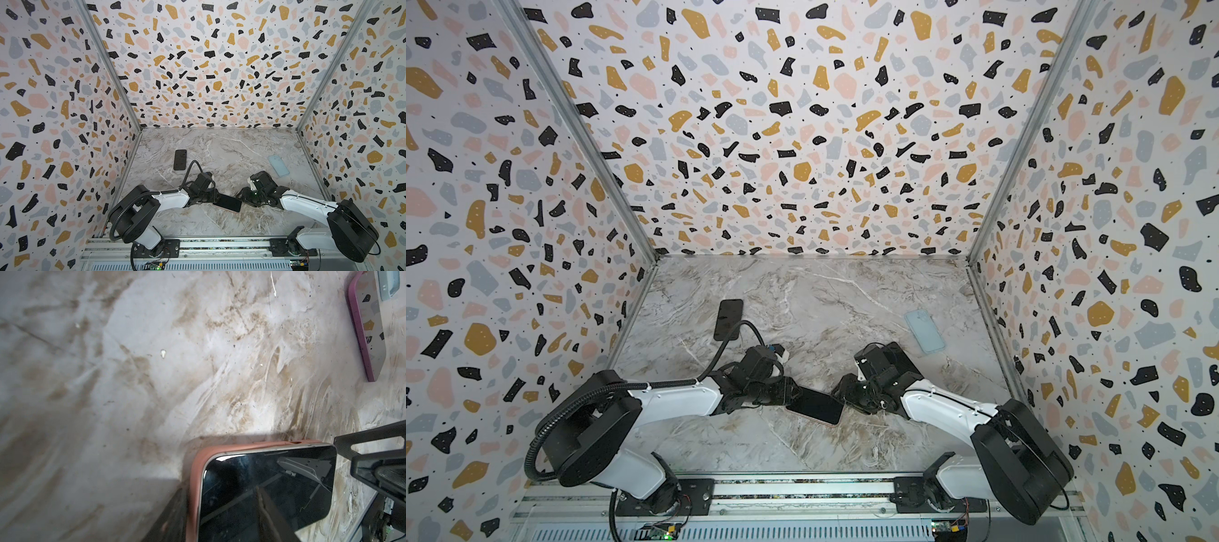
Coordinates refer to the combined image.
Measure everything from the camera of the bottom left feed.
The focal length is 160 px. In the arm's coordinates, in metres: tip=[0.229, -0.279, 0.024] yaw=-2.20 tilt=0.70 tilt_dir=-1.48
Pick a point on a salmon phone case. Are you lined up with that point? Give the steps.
Salmon phone case: pixel (193, 479)
Going straight down, the gripper lands at: (218, 498)
Error right in the picture ≈ -0.013 m
Error up in the picture ≈ 0.011 m
Picture right, in the arm's axes = (cos(yaw), sin(yaw)) = (cos(-2.20), sin(-2.20)) = (-0.589, -0.808)
Picture up, in the arm's axes = (-sin(yaw), cos(yaw)) = (0.808, -0.589)
Move = error right × picture right + error up × picture up = -0.013 × (-0.589, -0.808) + 0.011 × (0.808, -0.589) = (0.017, 0.004) m
Target = tip + move = (0.229, -0.279) + (0.017, 0.004) = (0.246, -0.275) m
Distance to move = √(0.017² + 0.004²) = 0.017 m
Lined up (within 0.02 m)? 0.017 < 0.02, so yes
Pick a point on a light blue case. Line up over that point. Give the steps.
Light blue case: pixel (388, 276)
Going straight down, the gripper lands at: (218, 498)
Error right in the picture ≈ 0.313 m
Error up in the picture ≈ 0.243 m
Picture right, in the arm's axes = (cos(yaw), sin(yaw)) = (cos(-2.20), sin(-2.20)) = (-0.589, -0.808)
Picture up, in the arm's axes = (-sin(yaw), cos(yaw)) = (0.808, -0.589)
Move = error right × picture right + error up × picture up = 0.313 × (-0.589, -0.808) + 0.243 × (0.808, -0.589) = (0.012, -0.396) m
Target = tip + move = (0.229, -0.279) + (0.012, -0.396) = (0.241, -0.675) m
Distance to move = √(0.012² + (-0.396)²) = 0.396 m
Already lined up (within 0.02 m)? 0.396 ≥ 0.02, so no
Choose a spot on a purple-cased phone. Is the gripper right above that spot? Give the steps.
Purple-cased phone: pixel (367, 321)
Going straight down, the gripper lands at: (218, 498)
Error right in the picture ≈ 0.232 m
Error up in the picture ≈ 0.158 m
Picture right, in the arm's axes = (cos(yaw), sin(yaw)) = (cos(-2.20), sin(-2.20)) = (-0.589, -0.808)
Picture up, in the arm's axes = (-sin(yaw), cos(yaw)) = (0.808, -0.589)
Move = error right × picture right + error up × picture up = 0.232 × (-0.589, -0.808) + 0.158 × (0.808, -0.589) = (-0.009, -0.281) m
Target = tip + move = (0.229, -0.279) + (-0.009, -0.281) = (0.220, -0.560) m
Distance to move = √((-0.009)² + (-0.281)²) = 0.281 m
Lined up (within 0.02 m)? 0.281 ≥ 0.02, so no
